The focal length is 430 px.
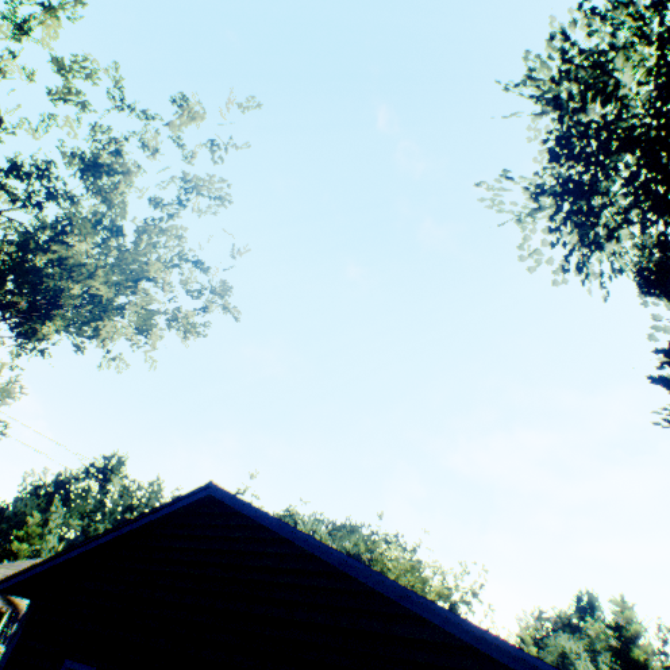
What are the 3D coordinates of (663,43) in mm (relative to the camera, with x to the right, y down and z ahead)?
(9962, -8876, 12835)

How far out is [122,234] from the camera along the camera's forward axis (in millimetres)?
13894

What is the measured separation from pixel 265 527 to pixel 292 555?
2.90 ft

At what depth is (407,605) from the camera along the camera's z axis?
5815mm

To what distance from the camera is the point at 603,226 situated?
12998 millimetres

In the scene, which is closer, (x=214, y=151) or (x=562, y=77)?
(x=214, y=151)

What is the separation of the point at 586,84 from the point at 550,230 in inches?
175

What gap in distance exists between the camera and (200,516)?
9340 millimetres

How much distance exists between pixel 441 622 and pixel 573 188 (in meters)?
13.6

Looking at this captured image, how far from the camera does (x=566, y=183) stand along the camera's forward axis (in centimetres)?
1419

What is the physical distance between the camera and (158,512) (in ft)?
30.5

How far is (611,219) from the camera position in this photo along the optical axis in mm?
13859

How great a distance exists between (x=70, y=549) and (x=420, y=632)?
814 centimetres

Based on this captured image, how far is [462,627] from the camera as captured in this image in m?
5.38

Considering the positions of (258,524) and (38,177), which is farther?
(38,177)

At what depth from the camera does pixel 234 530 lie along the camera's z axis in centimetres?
866

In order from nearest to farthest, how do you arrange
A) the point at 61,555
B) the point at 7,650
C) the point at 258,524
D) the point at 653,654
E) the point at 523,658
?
1. the point at 523,658
2. the point at 258,524
3. the point at 61,555
4. the point at 7,650
5. the point at 653,654

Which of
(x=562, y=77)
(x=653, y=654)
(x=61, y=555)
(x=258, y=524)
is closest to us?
(x=258, y=524)

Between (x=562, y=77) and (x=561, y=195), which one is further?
(x=562, y=77)

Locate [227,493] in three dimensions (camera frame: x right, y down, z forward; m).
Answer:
(-2.09, 3.03, 8.50)

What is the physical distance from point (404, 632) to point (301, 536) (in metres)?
1.98

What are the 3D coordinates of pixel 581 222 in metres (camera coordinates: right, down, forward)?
(7.47, -3.48, 13.13)

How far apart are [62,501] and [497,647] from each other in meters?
87.0
